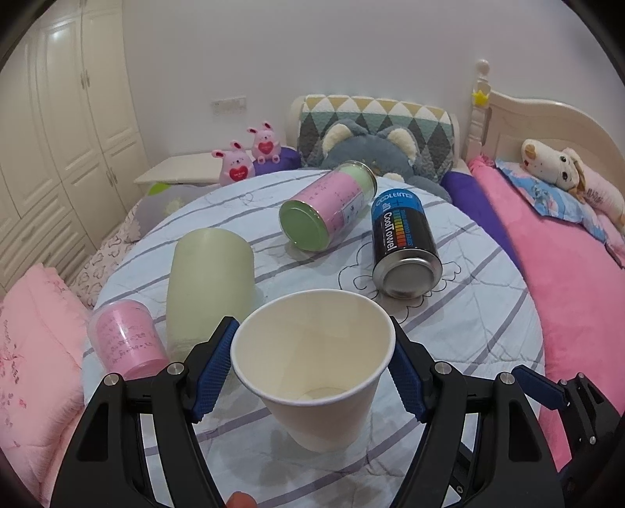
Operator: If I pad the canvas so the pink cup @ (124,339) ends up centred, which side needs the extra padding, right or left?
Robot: left
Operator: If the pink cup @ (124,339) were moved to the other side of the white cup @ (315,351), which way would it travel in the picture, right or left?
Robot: right
